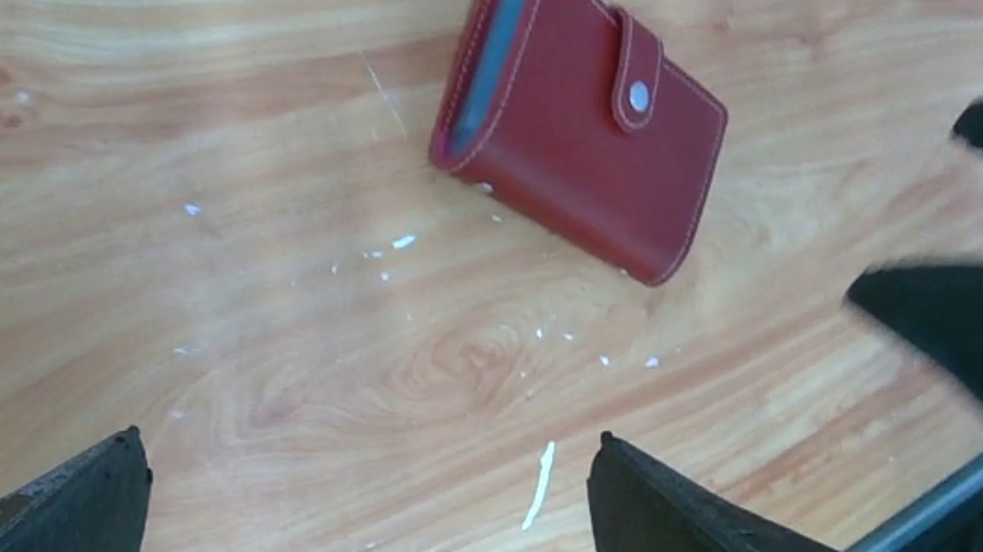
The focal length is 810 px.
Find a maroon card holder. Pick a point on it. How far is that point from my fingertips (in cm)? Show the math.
Where the fingertips would meet: pixel (368, 451), depth ≈ 14.9 cm
Maroon card holder: pixel (590, 151), depth ≈ 26.6 cm
Forward = object depth - fingertip depth = 26.6 - 14.9 = 11.7 cm
Right of the fingertips ≈ 7.2 cm
Down from the fingertips ≈ -8.5 cm
Straight-line distance = √(forward² + right² + down²) = √(11.7² + 7.2² + (-8.5)²) = 16.2 cm
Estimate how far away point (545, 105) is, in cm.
25.4
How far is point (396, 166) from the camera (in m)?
0.258
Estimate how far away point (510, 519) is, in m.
0.295
